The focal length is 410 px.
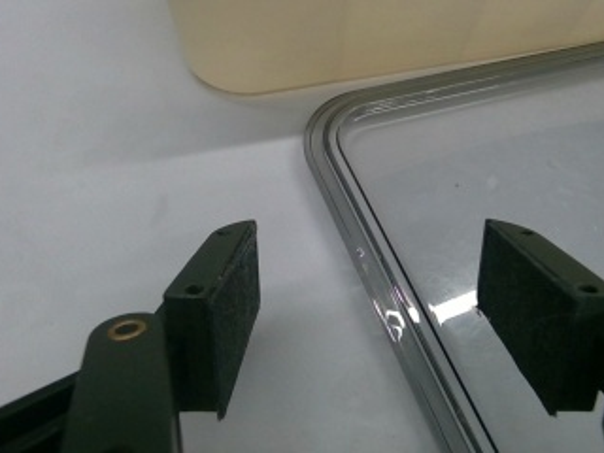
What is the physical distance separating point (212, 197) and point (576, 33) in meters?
0.18

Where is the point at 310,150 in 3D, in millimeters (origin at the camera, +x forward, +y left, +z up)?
(151, -3, 28)

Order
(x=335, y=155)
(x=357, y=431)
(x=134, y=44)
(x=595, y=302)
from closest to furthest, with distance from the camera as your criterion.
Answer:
(x=595, y=302) < (x=357, y=431) < (x=335, y=155) < (x=134, y=44)

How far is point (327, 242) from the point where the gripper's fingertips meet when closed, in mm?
21

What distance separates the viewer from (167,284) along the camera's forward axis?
0.402 ft

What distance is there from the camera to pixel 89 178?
0.465ft

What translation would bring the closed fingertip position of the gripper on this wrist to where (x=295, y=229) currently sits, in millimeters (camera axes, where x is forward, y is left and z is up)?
(21, 19, 7)

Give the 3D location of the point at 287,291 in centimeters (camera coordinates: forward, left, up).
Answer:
(12.2, 0.4, -1.9)

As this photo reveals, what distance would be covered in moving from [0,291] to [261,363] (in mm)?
77

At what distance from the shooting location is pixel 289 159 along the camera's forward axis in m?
0.15

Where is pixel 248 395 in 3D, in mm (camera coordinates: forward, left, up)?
(107, 14, -44)

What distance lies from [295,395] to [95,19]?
183mm

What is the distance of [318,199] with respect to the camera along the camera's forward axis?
14.0 centimetres

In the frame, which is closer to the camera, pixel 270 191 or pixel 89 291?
pixel 89 291

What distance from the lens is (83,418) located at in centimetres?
4.7

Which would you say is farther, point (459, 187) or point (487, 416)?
point (459, 187)

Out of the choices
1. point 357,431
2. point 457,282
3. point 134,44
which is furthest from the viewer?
point 134,44

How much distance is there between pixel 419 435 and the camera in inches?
4.04

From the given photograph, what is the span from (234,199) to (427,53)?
0.330 feet

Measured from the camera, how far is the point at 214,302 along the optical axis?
0.214 feet

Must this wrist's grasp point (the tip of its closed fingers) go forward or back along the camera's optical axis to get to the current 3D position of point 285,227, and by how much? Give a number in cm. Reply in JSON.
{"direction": "forward", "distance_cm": 2.1}

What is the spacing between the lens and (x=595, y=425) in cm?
9.2

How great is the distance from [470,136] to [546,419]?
103mm

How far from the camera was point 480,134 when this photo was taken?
0.523 ft

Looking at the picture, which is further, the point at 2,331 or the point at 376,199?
the point at 376,199

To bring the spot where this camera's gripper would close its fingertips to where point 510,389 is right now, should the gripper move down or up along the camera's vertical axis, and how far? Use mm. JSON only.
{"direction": "down", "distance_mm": 37}
